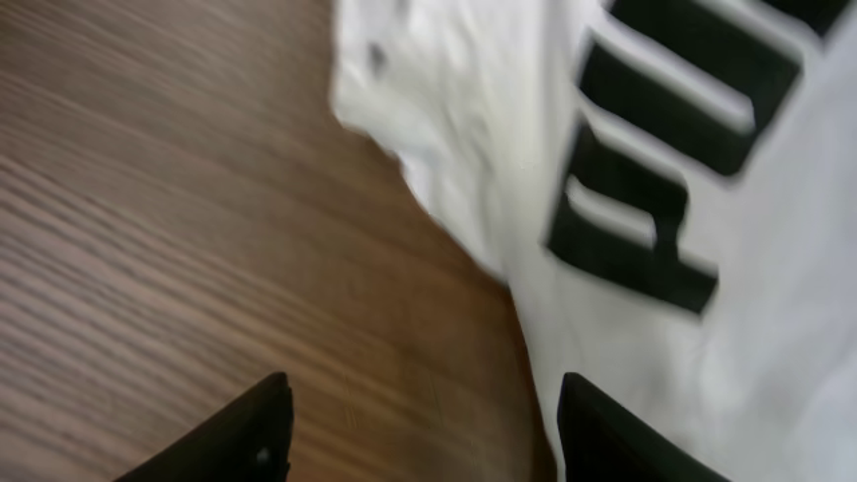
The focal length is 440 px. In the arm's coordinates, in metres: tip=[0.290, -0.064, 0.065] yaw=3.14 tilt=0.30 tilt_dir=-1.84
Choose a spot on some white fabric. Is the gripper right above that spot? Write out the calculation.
White fabric: at (457, 74)
Going straight down, the gripper lands at: (410, 294)
Error right in the picture ≈ 0.017 m
Error up in the picture ≈ 0.084 m
Picture right, in the arm's axes = (cos(yaw), sin(yaw)) = (cos(3.14), sin(3.14)) = (-1.000, 0.002)
Picture up, in the arm's axes = (-sin(yaw), cos(yaw)) = (-0.002, -1.000)
Move = error right × picture right + error up × picture up = 0.017 × (-1.000, 0.002) + 0.084 × (-0.002, -1.000) = (-0.017, -0.084) m
Goal = tip + move = (0.290, -0.064) + (-0.017, -0.084) = (0.273, -0.148) m
Length of the move = √((-0.017)² + (-0.084)²) = 0.086 m
Lined up (within 0.02 m)? 0.086 ≥ 0.02, so no
